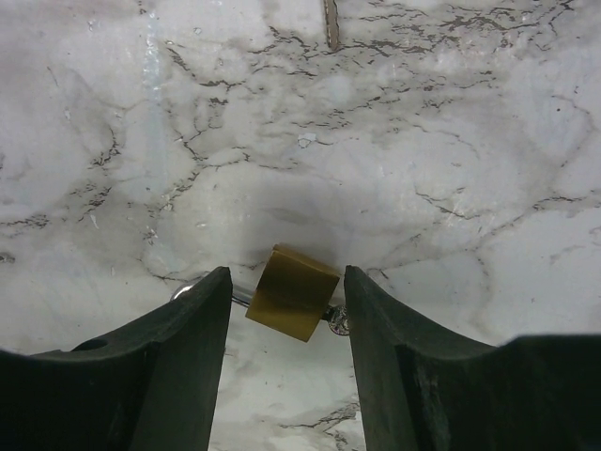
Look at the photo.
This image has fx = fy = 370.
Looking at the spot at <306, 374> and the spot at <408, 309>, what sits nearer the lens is the spot at <408, 309>.
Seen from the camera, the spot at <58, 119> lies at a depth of 6 inches.
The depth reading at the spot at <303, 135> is 6 inches.
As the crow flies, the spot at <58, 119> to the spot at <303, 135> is 4 inches.
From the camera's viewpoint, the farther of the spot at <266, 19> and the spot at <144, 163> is the spot at <144, 163>.
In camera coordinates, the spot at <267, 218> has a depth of 6 inches.
